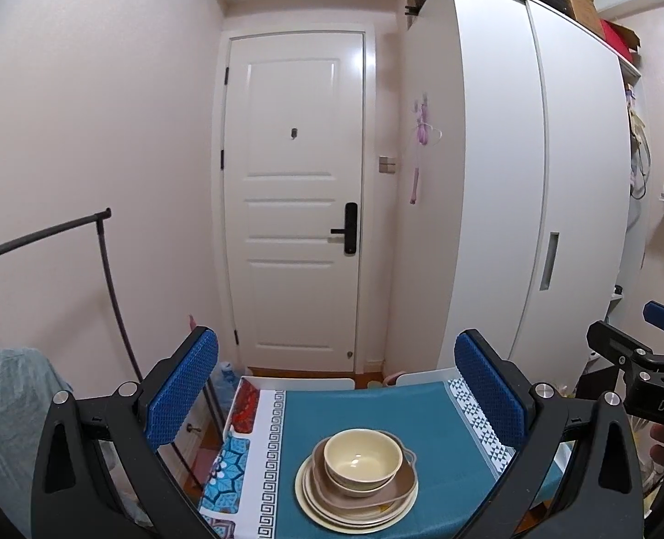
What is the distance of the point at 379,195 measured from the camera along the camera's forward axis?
4.465 ft

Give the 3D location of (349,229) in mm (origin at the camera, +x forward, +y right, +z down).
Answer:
(1401, 85, -200)

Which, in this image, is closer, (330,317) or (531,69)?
(531,69)

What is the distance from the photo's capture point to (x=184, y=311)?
104.7 centimetres

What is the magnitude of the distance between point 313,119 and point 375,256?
0.772 meters

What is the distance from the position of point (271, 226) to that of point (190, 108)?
2.344 ft

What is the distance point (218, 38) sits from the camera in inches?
39.96

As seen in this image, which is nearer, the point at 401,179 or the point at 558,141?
the point at 558,141

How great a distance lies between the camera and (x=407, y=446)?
438 millimetres

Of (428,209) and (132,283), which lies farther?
(428,209)

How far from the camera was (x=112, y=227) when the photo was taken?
596mm

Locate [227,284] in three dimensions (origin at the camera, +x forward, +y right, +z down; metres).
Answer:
(1.464, -0.570, 0.086)

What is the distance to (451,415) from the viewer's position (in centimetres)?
50.3

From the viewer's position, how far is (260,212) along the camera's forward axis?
1.370m

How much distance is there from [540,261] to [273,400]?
33.34 inches

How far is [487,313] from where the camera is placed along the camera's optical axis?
2.467ft

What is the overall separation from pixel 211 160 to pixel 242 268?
23.37 inches

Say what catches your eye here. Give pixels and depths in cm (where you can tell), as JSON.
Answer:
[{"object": "brown handled dish", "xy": [397, 491], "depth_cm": 32.8}, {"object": "cream bowl", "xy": [364, 459], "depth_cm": 38.7}, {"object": "black clothes rail", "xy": [108, 280]}, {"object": "teal tablecloth", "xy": [365, 408], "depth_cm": 54.4}, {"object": "white door", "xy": [296, 197], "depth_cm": 135.5}, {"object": "tall white wardrobe", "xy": [521, 174], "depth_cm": 63.7}]
